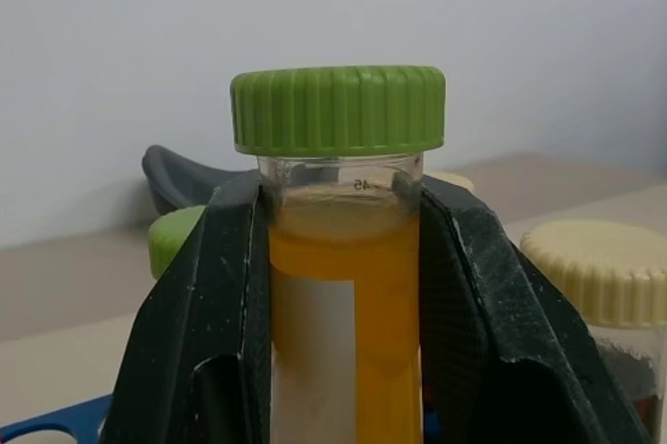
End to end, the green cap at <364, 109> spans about 3.1 centimeters.
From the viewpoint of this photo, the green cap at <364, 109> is 7.2 centimeters away.
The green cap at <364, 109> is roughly 1.2 centimeters across.
